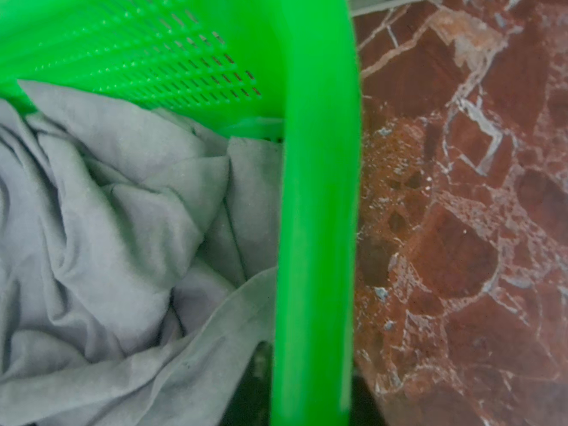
Query: Judging by the image, which way, down or up, should the pale grey garment at x=92, y=317 go to reach the green basket at x=201, y=23?
[A] down
[B] up
Result: B
Query: In the picture, would the pale grey garment at x=92, y=317 be moved right or left to get to the green basket at x=201, y=23?
[A] left
[B] right
Result: B
Query: The green basket at x=201, y=23 is staying where it is; to get the pale grey garment at x=92, y=317 there, must it go farther from the camera or closer to it?
[A] farther
[B] closer
Result: B
